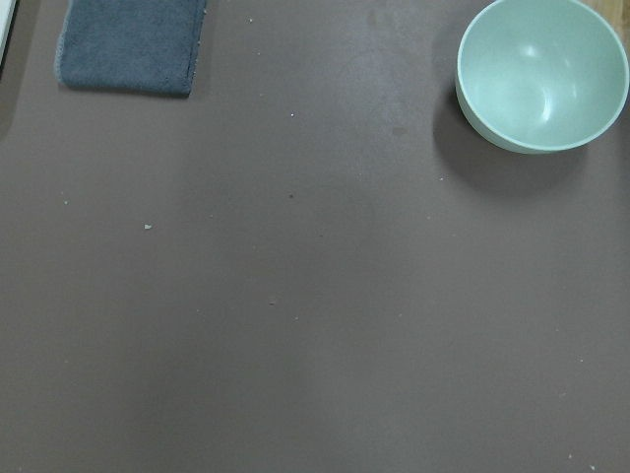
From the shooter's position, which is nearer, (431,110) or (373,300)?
(373,300)

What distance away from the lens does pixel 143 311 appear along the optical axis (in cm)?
38.5

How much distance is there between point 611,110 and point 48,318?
1.600ft

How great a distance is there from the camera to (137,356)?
38.0 centimetres

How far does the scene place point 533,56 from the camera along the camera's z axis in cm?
39.8

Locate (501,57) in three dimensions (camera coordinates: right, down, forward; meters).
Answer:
(0.162, -0.155, 0.397)

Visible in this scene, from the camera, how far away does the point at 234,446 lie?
0.367m

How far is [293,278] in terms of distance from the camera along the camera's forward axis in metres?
0.388

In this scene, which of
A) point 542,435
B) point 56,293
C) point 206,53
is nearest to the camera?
point 542,435

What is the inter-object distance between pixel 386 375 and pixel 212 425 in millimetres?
147

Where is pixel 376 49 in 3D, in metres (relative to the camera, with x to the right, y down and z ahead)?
(0.055, -0.170, 0.418)

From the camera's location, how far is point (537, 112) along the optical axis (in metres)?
0.397

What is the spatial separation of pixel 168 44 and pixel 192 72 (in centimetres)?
3.3

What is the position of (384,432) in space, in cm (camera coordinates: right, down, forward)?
(5.5, 15.9, 36.7)

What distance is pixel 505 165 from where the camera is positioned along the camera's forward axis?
15.72 inches

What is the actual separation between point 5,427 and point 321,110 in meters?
0.377

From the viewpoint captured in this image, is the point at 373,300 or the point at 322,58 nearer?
the point at 373,300

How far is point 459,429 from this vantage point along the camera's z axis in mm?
366

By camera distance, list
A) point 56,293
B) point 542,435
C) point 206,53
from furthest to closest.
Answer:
1. point 206,53
2. point 56,293
3. point 542,435

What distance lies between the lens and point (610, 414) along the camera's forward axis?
0.366 m

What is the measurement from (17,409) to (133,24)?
35.0cm

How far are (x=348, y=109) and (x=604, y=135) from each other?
22.8cm

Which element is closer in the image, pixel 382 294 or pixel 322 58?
pixel 382 294
